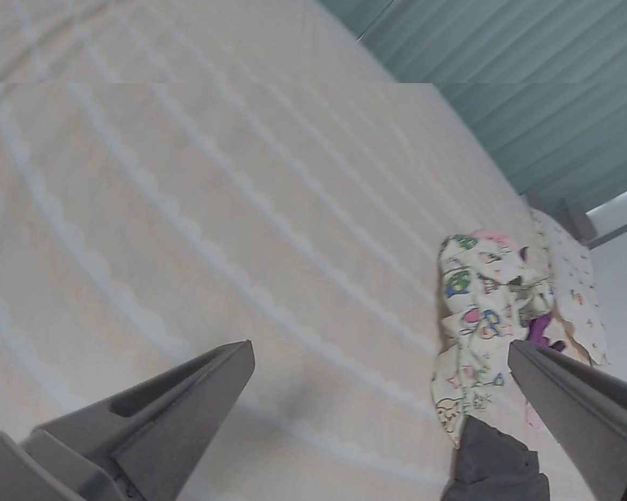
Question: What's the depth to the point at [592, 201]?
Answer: Close to 115.4 centimetres.

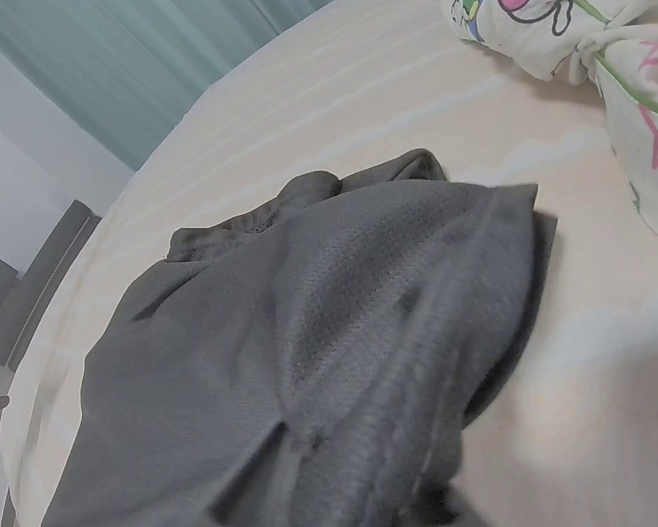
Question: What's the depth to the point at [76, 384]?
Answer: Close to 26.8 centimetres.

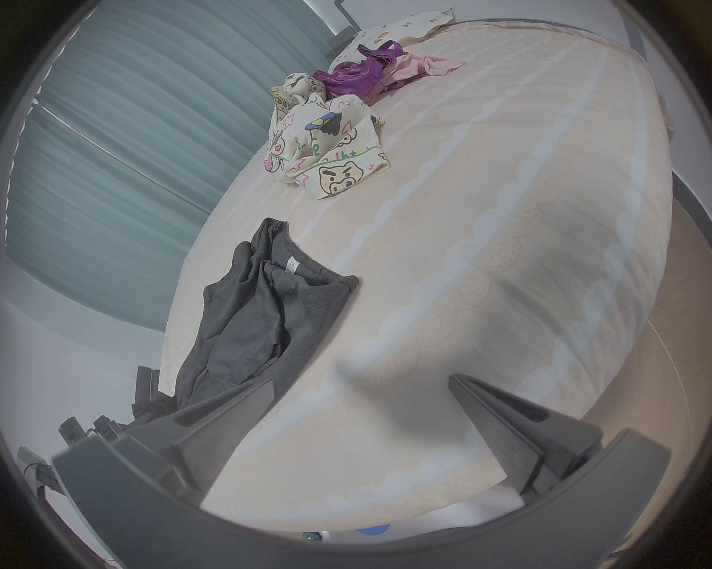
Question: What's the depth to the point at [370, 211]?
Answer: Close to 16.5 centimetres.

